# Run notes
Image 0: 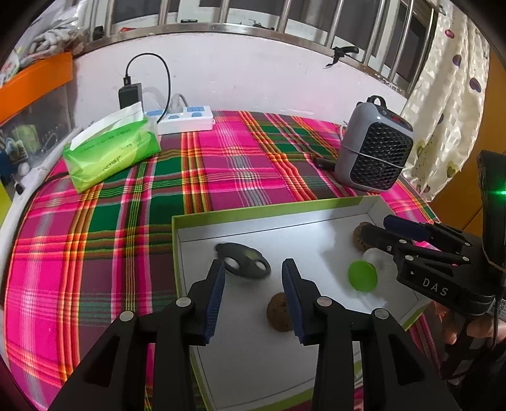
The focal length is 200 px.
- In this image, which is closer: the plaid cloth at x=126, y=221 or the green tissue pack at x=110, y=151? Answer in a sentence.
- Depth-wise, of the plaid cloth at x=126, y=221 and the green tissue pack at x=110, y=151, the nearer is the plaid cloth.
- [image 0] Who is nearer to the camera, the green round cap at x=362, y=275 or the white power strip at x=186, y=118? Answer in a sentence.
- Comparing the green round cap at x=362, y=275 and the white power strip at x=186, y=118, the smaller distance from the camera belongs to the green round cap.
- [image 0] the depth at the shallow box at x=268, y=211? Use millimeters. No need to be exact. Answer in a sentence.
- The estimated depth of the shallow box at x=268, y=211 from the camera is 168 millimetres.
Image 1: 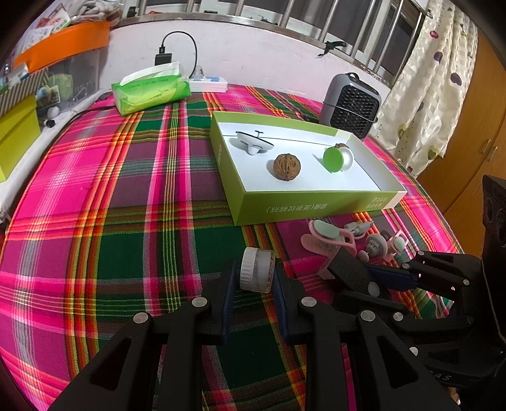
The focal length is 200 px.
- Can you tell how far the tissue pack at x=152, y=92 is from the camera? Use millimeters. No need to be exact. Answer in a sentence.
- From the viewpoint of this photo, the tissue pack at x=152, y=92 is 248 millimetres away.
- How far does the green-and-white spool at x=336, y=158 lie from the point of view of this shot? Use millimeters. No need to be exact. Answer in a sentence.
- Along the camera's viewing axis, the green-and-white spool at x=336, y=158 is 223 millimetres out.
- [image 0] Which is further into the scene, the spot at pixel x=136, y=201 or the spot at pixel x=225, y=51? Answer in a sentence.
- Checking the spot at pixel x=136, y=201 against the spot at pixel x=225, y=51, the farther from the camera turns out to be the spot at pixel x=225, y=51.
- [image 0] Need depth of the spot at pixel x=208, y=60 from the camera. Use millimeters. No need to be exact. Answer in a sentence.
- By my estimate, the spot at pixel x=208, y=60 is 327 millimetres from the camera.
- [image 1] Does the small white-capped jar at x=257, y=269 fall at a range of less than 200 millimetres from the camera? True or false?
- True
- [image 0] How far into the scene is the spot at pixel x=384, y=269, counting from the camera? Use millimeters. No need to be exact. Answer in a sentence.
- Along the camera's viewing axis, the spot at pixel x=384, y=269 is 134 millimetres out.
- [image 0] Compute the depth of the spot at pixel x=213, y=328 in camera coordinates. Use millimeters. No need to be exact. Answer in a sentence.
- Relative to the camera, the spot at pixel x=213, y=328 sits at a depth of 74 millimetres.
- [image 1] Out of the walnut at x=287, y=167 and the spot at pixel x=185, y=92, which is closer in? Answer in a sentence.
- Looking at the walnut at x=287, y=167 and the spot at pixel x=185, y=92, the camera sits closer to the walnut at x=287, y=167.
